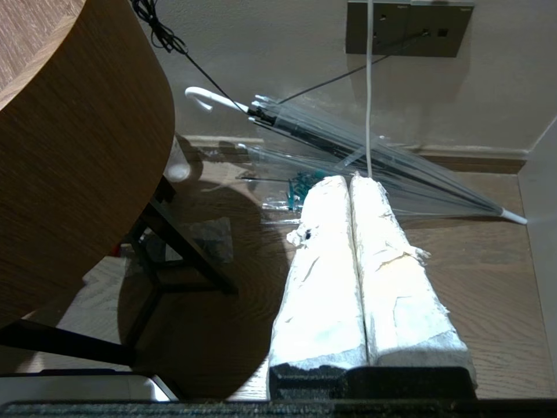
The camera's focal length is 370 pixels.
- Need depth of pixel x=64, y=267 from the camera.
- Approximately 12.3 inches
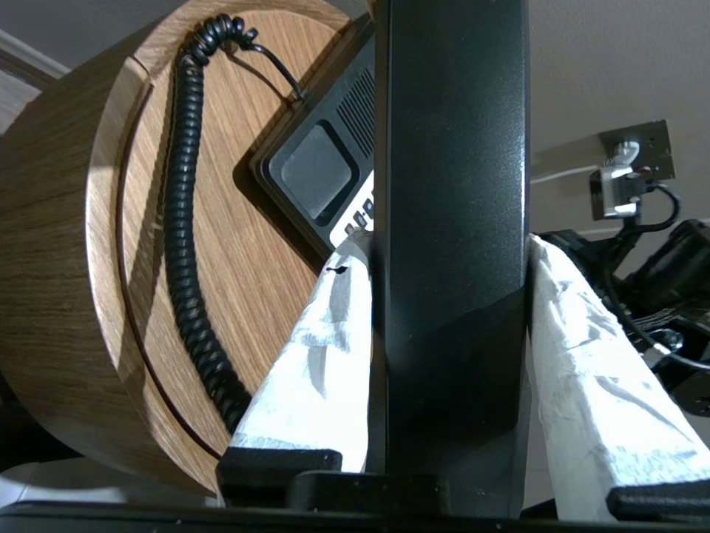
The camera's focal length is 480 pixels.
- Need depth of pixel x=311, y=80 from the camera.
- Approximately 13.7 inches
